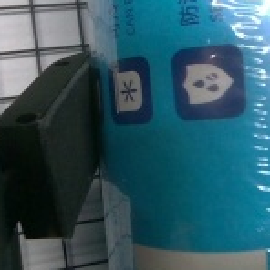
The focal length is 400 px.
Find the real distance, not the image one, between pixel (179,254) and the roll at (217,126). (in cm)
Looks like 2.7 cm.
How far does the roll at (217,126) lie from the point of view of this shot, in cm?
Close to 7.1 cm.
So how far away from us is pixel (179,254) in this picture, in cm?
It's about 7.8 cm away.
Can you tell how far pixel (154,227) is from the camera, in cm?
Close to 8.1 cm.
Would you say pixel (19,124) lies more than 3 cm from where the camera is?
Yes.
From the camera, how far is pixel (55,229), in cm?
About 8.8 cm.
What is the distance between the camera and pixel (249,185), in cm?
That's 7.1 cm.
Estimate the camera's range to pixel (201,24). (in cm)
About 6.8 cm from the camera.
